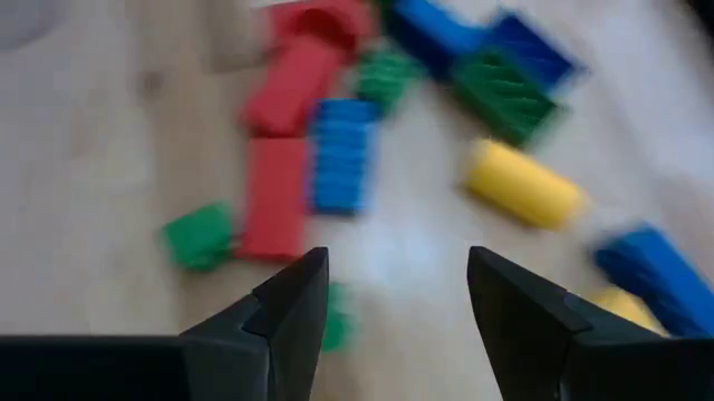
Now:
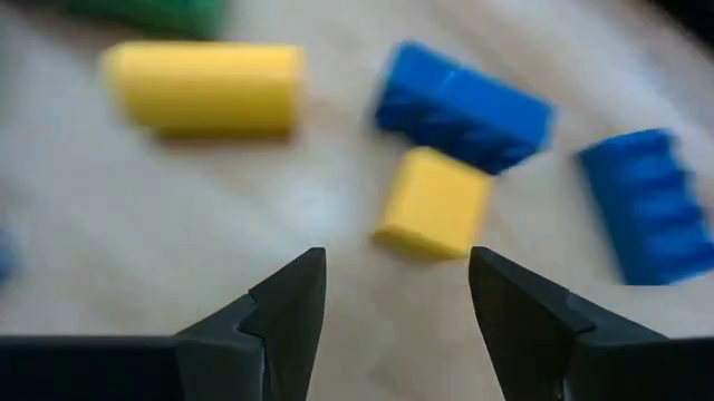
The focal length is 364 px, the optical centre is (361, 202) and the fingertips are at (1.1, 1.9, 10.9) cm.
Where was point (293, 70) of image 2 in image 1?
[574, 204]
